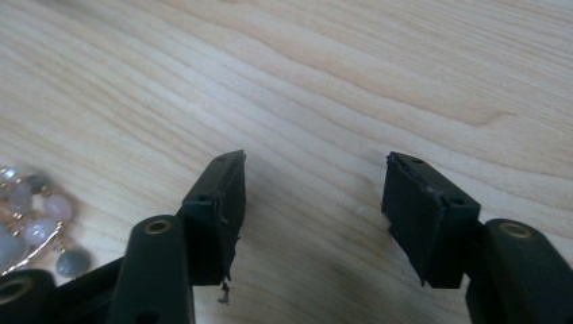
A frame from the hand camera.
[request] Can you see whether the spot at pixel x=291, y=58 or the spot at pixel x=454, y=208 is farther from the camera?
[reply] the spot at pixel x=291, y=58
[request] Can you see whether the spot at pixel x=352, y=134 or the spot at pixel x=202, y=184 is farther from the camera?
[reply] the spot at pixel x=352, y=134
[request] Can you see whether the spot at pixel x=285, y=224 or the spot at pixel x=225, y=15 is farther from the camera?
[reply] the spot at pixel x=225, y=15
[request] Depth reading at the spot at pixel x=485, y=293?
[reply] 2.5 inches
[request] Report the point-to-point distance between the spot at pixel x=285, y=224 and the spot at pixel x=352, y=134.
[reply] 1.8 inches
